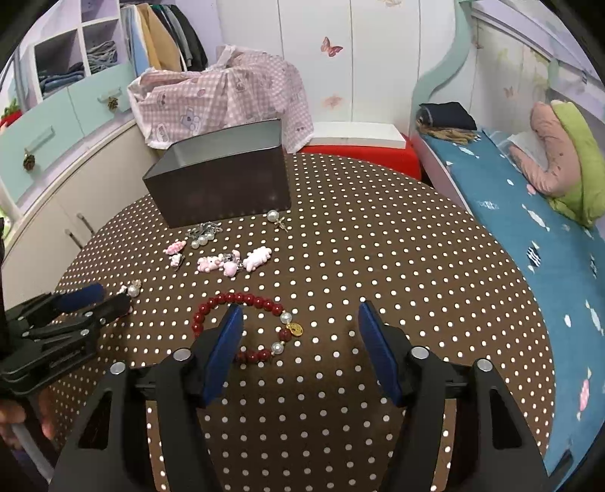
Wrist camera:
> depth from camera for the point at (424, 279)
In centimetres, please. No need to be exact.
roughly 16 cm
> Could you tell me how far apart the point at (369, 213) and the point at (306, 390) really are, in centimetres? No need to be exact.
roughly 16 cm
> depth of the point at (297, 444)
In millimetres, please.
roughly 99 mm
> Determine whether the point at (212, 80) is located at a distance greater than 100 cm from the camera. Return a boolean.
false
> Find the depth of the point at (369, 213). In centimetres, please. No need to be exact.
roughly 22 cm
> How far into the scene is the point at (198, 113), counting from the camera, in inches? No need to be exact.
roughly 25 in
